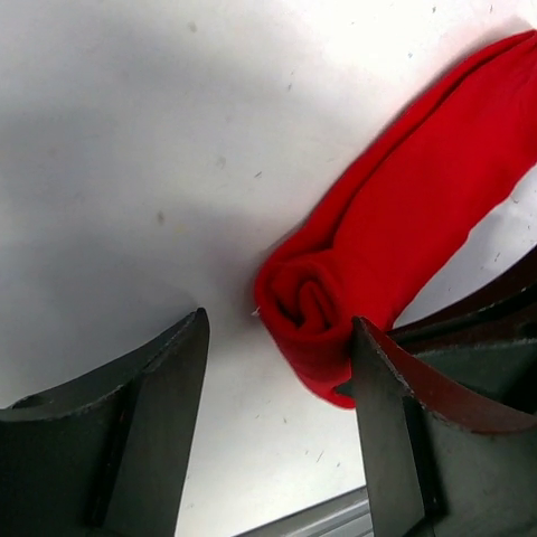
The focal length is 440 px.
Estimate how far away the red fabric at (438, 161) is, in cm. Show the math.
Actual size ~ 17.5 cm
Edges: (289, 361), (536, 31)
Size in pixels = sqrt((536 - 289)**2 + (361 - 31)**2) = 412 px
Depth = focal length * actual size / size in pixels = 440 * 17.5 / 412 = 18.7 cm
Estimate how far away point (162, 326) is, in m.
0.146
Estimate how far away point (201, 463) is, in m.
0.190
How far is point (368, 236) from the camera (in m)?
0.174
